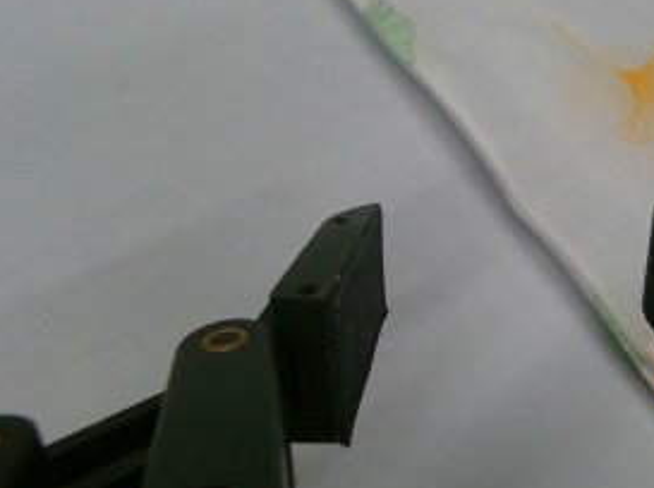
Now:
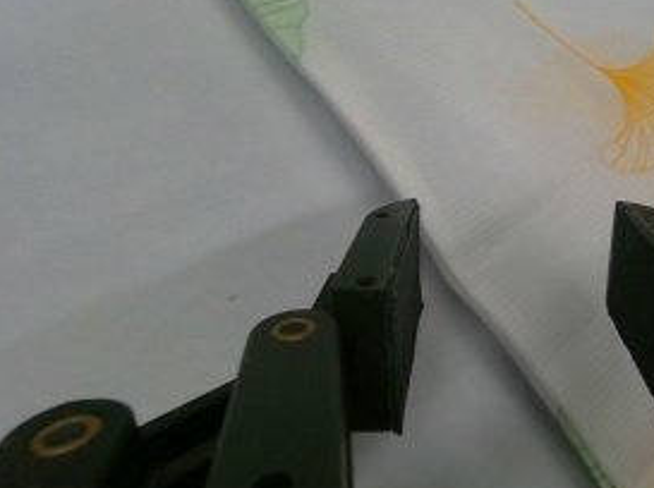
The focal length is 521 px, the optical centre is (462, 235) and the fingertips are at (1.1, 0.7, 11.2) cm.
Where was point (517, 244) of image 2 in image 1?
[562, 191]
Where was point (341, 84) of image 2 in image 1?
[439, 83]
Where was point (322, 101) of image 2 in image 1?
[427, 95]
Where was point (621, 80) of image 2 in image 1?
[631, 79]
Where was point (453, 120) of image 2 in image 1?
[514, 107]
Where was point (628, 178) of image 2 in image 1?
[637, 146]
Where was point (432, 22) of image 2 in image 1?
[497, 39]
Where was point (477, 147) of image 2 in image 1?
[531, 124]
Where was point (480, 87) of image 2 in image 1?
[531, 84]
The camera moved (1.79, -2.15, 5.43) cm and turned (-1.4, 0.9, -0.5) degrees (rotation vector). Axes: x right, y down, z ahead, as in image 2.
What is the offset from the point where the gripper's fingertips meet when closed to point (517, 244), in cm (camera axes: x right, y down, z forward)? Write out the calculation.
Match in image 1: (562, 191)
Lens distortion: small
With the camera's turn undone = (562, 191) rotated by (1.4, -0.9, 0.5) degrees = (554, 179)
Parallax in y = 179 - 244 = -65 px
Pixels from centre = 179 - 235 = -56 px
Depth = (focal length × move down - pixels from centre × move ahead) / parallax = (521 × (-2.15) - (-56) × 5.43) / (-65) = (-1120.15 - (-304.08)) / (-65) = -816.07 / (-65) = 12.6 cm
Right of the camera = (x - centre x) × depth / focal length = (517 - 462) × 12.6 / 521 = 1.3 cm
Down from the camera = (y - centre y) × depth / focal length = (244 - 235) × 12.6 / 521 = 0.2 cm
From the fingertips = (right, down, depth) - fingertips = (1.3, 0.2, 12.6) - (1.1, 0.7, 11.2) = (0.2, -0.5, 1.4) cm
Would the fingertips close on that exact spot? maybe
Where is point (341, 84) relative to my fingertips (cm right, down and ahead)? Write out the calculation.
Match in image 1: (439, 83)
Lens distortion: small
With the camera's turn undone = (439, 83) rotated by (1.4, -0.9, 0.5) degrees = (432, 69)
Parallax in x = 432 - 341 = 91 px
Pixels from centre = 432 - 462 = -30 px
Depth = (focal length × move right - pixels from centre × move ahead) / parallax = (521 × 1.79 - (-30) × 5.43) / 91 = (932.59 - (-162.9)) / 91 = 1095.49 / 91 = 12.0 cm
Right of the camera = (x - centre x) × depth / focal length = (341 - 462) × 12.0 / 521 = -2.8 cm
Down from the camera = (y - centre y) × depth / focal length = (84 - 235) × 12.0 / 521 = -3.5 cm
From the fingertips = (right, down, depth) - fingertips = (-2.8, -3.5, 12.0) - (1.1, 0.7, 11.2) = (-3.9, -4.2, 0.8) cm
Would the fingertips close on that exact spot? no
